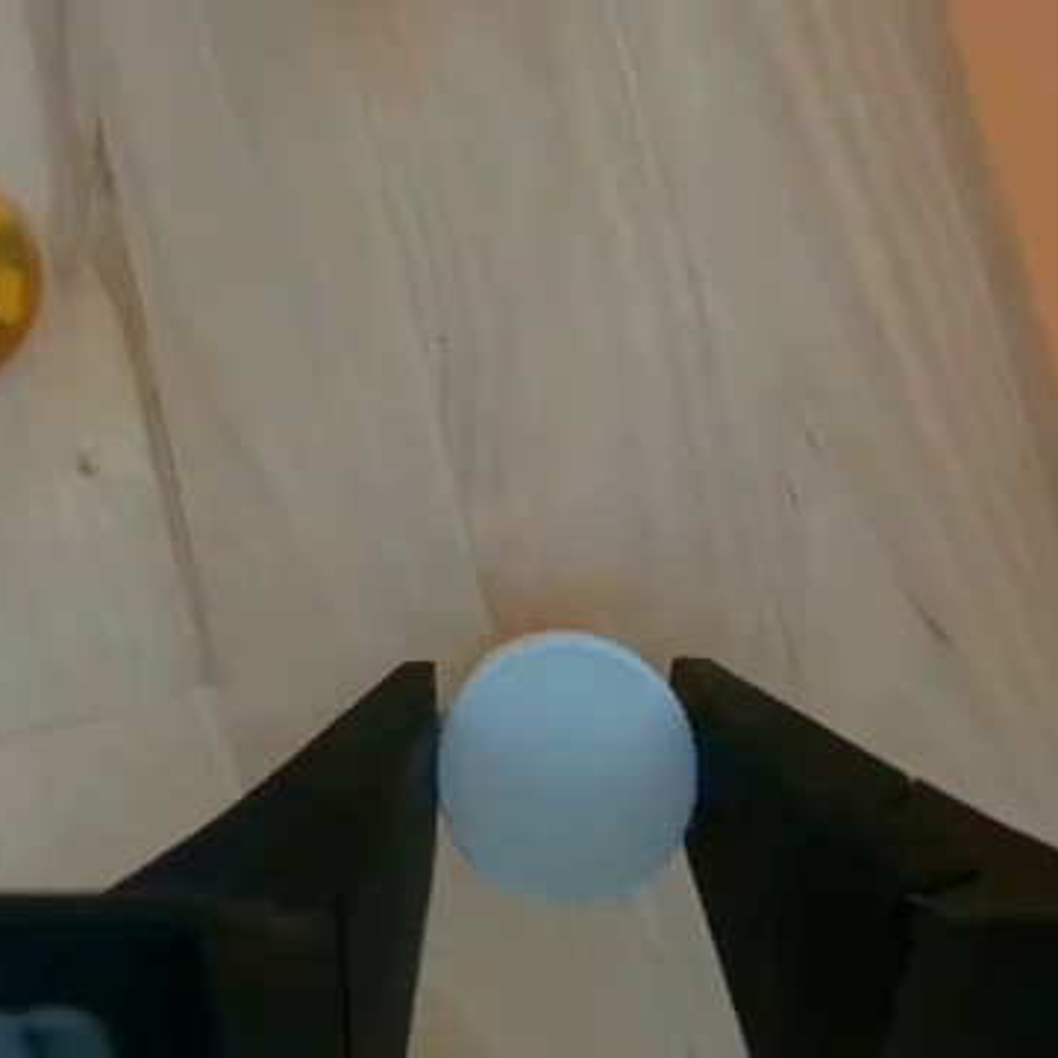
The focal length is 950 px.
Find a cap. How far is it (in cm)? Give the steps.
Pixel: (565, 739)
Edges: (567, 633), (567, 900)
Apparent size = 900 − 633 = 267 px
True size ≈ 2.7 cm
Depth = focal length × true size / apparent size = 950 × 2.7 / 267 = 9.6 cm
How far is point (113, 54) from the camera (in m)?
0.170
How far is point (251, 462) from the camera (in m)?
0.164
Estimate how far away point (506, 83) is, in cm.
16.5
